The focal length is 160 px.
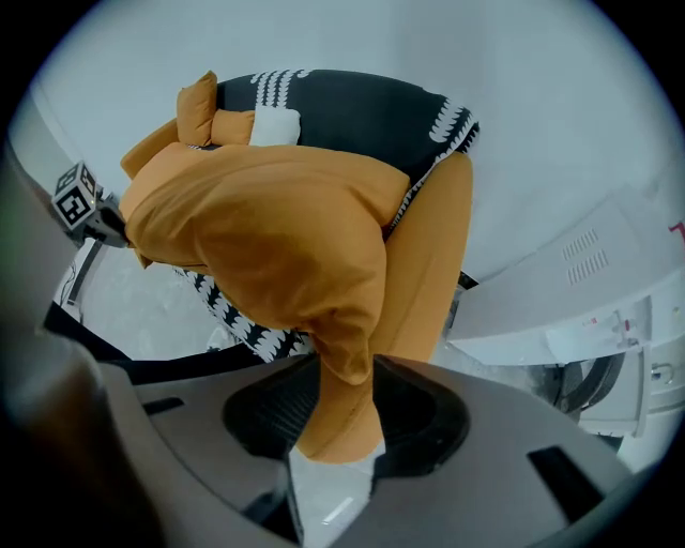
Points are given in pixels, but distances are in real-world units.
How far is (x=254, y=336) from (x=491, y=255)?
84.4cm

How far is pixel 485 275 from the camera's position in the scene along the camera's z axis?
0.620 m

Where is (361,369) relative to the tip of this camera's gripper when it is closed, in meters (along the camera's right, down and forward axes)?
(0.020, 0.024, 0.012)

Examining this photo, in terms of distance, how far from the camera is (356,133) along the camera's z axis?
0.382m

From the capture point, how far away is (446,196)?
0.783 feet

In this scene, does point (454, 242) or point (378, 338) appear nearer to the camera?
point (378, 338)

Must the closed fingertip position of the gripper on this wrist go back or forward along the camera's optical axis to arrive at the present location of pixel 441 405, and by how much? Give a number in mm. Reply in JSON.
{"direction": "back", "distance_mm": 65}

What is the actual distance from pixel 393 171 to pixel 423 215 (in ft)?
0.360

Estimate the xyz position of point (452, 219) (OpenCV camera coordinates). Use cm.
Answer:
(16.0, -8.2, 20.9)

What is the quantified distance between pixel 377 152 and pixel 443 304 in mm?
450

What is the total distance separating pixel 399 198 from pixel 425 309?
18.3 cm

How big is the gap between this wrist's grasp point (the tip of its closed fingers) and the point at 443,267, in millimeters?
154

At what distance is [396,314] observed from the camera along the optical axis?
0.146 meters

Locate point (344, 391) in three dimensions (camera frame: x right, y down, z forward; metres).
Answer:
(-0.001, 0.099, 0.119)

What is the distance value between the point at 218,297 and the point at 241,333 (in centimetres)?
9.0

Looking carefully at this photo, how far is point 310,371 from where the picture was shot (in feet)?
0.277

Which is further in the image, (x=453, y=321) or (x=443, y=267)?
(x=453, y=321)

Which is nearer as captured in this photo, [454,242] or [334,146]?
[454,242]

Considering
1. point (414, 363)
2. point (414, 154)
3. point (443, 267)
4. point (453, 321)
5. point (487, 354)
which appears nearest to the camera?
point (414, 363)

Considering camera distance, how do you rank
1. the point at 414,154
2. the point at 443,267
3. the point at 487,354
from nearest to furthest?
the point at 443,267 < the point at 414,154 < the point at 487,354

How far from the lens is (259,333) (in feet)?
0.881

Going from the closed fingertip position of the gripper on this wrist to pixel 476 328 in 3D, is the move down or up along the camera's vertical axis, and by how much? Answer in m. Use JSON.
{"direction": "down", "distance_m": 0.149}

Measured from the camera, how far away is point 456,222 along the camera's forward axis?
21.0 cm

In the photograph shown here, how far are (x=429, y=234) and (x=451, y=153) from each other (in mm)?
312

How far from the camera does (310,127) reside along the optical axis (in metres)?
0.424

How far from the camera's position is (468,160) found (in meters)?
0.314

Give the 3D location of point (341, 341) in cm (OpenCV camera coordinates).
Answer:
(-0.3, 5.4, 12.4)
